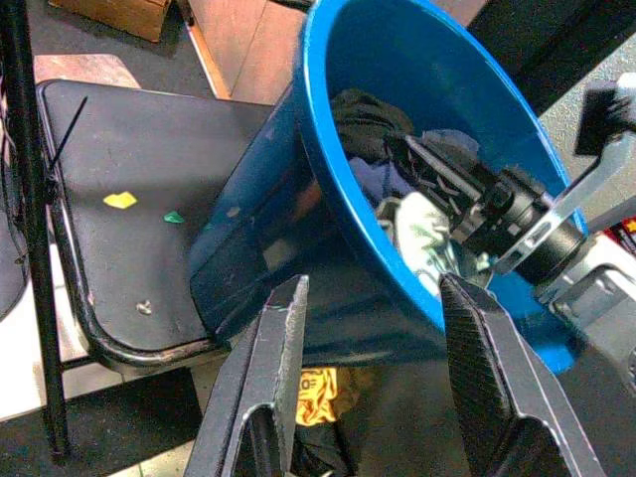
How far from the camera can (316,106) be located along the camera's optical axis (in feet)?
0.68

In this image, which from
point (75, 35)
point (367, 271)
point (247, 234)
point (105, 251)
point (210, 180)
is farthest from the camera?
point (75, 35)

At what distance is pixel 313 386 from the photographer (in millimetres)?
838

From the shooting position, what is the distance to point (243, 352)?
0.08m

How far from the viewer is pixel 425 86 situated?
17.90 inches

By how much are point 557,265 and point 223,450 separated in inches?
9.56

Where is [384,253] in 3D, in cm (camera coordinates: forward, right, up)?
(20.0, 2.9, -0.8)

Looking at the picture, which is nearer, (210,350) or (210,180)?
(210,350)

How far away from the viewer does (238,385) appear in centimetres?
7.3

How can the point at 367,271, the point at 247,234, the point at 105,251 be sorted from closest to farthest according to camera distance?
the point at 367,271 < the point at 247,234 < the point at 105,251

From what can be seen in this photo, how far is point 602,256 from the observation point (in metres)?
0.23

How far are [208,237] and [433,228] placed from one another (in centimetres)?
23.2

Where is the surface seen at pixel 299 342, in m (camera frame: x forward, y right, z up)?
(0.091, -0.006, -0.024)

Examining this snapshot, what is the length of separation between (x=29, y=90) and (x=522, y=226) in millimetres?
445

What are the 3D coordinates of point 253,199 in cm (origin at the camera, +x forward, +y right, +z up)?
(32.0, -5.8, 3.1)

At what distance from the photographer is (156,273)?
0.43 metres

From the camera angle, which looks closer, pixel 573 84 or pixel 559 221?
pixel 559 221

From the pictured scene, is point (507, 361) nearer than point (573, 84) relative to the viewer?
Yes

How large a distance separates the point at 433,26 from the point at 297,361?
0.40m

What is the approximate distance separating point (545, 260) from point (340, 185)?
0.473 ft

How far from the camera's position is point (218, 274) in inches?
15.35

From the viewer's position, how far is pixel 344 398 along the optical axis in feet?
2.86

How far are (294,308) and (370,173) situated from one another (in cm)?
27.1
